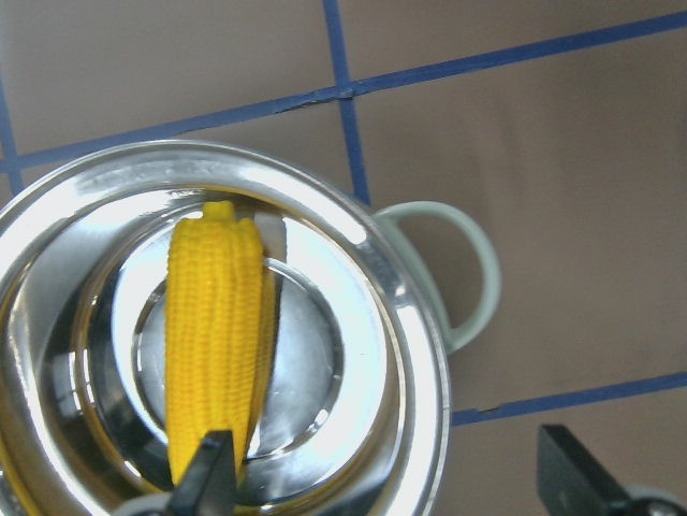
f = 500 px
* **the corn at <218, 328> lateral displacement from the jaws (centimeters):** left by 7.9
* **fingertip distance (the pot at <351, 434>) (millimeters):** 141
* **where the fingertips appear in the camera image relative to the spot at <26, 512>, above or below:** above
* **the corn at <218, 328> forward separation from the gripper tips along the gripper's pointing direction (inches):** 4.0
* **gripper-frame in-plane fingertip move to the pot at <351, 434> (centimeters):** left by 1.0, down by 5.9
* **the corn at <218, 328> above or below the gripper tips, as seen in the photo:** above
